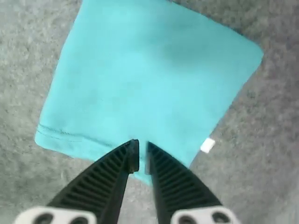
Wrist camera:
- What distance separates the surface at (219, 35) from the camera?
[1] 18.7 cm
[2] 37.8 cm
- [1]
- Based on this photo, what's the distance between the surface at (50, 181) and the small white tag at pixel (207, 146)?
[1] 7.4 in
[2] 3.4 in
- [1]
